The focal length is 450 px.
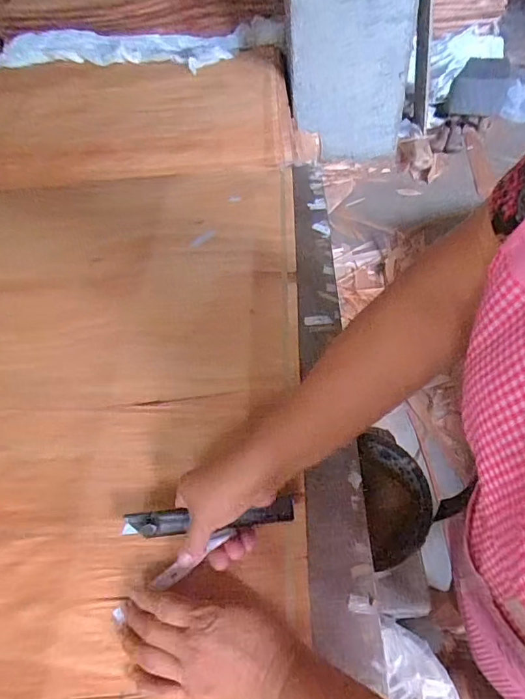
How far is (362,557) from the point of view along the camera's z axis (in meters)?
0.418

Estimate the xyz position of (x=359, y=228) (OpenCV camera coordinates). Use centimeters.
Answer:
(44.4, -55.0, 206.7)

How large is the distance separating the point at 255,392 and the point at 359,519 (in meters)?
0.170

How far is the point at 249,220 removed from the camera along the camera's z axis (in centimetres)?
71.9

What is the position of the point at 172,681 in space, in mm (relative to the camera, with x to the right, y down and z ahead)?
(-67, 246, 336)

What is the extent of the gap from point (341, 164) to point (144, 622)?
2.428 metres

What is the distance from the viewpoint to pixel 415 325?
0.349 metres

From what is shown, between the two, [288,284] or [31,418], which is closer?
[31,418]

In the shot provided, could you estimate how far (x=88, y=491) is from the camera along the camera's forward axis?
0.445 metres

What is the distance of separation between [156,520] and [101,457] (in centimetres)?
10.6

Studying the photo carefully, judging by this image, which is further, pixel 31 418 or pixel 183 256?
pixel 183 256

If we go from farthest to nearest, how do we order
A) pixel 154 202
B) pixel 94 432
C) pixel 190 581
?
pixel 154 202 → pixel 94 432 → pixel 190 581

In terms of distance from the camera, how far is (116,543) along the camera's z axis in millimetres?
416

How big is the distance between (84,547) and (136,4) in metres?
2.593

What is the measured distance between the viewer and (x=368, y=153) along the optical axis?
2424 millimetres

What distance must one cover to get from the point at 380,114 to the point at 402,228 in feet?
2.279

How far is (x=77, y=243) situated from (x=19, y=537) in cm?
44.0

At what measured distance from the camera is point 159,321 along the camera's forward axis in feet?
1.907

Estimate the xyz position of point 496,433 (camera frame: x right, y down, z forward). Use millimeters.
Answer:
(130, 47, 253)

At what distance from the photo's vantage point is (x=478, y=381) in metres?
0.268

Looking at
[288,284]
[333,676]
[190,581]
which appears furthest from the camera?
[288,284]

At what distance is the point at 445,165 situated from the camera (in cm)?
237.8

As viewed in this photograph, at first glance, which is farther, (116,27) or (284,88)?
(116,27)
